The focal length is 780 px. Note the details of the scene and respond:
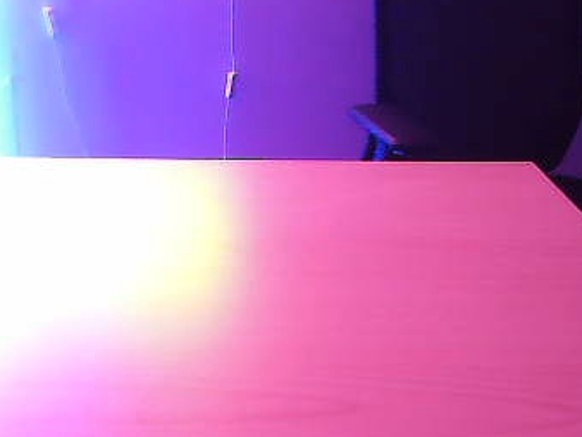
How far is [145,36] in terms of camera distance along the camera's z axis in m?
1.904

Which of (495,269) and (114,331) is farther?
(495,269)

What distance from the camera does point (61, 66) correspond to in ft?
6.277

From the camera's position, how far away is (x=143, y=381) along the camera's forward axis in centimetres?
40.0

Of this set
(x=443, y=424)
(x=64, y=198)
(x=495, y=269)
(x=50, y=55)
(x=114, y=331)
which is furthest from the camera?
(x=50, y=55)

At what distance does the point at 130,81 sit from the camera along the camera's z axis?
1.936 meters

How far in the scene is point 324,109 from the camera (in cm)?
198.1

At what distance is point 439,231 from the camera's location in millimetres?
593

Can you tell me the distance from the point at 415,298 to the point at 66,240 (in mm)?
253

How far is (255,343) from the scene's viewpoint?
0.438 m

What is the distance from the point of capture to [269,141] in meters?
2.003

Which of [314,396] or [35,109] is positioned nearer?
[314,396]

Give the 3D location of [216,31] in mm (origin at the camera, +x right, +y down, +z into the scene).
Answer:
(-180, -445, 1907)

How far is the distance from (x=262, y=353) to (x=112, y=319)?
0.315 feet

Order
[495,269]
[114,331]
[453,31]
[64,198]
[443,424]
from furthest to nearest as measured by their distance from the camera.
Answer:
[453,31]
[64,198]
[495,269]
[114,331]
[443,424]

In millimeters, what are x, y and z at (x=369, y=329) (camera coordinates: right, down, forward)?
(46, 65, 457)

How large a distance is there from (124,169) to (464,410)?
0.420m

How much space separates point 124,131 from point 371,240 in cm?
149.8

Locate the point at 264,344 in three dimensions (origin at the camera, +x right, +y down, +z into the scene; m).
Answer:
(-0.015, 0.071, 0.437)

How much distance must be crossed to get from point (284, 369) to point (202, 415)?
59 mm

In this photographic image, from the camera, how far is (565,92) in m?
1.679

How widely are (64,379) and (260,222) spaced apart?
0.770 ft

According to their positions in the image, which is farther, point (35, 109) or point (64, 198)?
point (35, 109)
